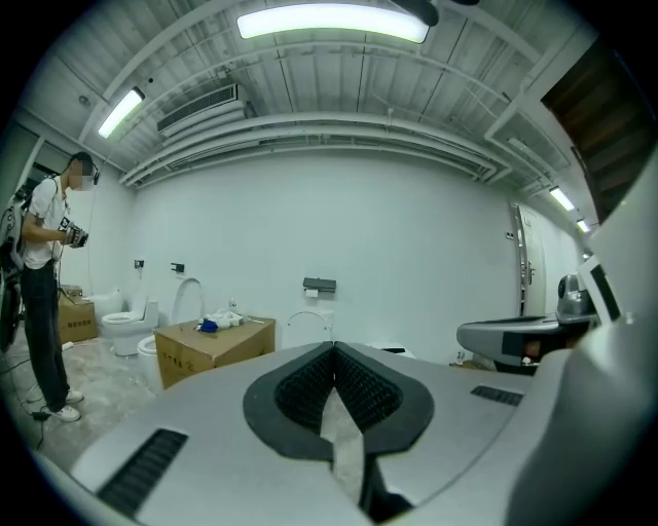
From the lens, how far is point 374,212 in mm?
1466

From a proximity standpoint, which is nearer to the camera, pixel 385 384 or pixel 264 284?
pixel 385 384

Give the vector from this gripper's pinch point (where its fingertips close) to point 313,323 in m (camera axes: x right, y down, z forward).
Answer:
(-0.142, 0.379, 0.990)

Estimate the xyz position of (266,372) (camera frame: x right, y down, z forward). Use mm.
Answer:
(-33, 55, 66)

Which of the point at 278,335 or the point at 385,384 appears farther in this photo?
the point at 278,335

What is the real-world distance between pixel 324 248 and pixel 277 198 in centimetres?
73.8

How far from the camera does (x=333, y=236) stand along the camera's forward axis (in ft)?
4.76

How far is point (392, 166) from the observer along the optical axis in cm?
151.9

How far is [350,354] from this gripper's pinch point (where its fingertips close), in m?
0.02

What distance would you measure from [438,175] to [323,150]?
1409 mm

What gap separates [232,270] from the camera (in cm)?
145.7

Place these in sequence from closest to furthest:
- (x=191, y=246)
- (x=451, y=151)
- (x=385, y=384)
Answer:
1. (x=385, y=384)
2. (x=451, y=151)
3. (x=191, y=246)

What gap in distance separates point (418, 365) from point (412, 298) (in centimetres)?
152.9

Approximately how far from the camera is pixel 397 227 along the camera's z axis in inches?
56.99

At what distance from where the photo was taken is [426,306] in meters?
1.37

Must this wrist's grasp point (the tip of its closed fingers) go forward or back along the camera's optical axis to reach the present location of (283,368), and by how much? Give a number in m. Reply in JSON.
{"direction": "back", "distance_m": 0.039}

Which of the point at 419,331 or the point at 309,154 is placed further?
the point at 309,154

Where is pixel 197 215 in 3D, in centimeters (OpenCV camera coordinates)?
(-166.3, -61.9, 154.1)

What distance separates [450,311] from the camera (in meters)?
1.35

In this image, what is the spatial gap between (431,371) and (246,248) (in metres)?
1.70

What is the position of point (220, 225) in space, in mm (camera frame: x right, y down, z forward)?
(-1247, -443, 1510)

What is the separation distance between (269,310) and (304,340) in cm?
53.4

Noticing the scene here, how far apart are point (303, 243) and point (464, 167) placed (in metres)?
2.18

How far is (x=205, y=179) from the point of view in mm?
1593

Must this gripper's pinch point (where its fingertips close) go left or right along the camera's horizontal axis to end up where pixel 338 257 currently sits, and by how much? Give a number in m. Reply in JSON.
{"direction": "right", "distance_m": 0.062}

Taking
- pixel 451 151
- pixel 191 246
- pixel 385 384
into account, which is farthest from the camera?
pixel 191 246

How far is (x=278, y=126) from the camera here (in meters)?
1.26
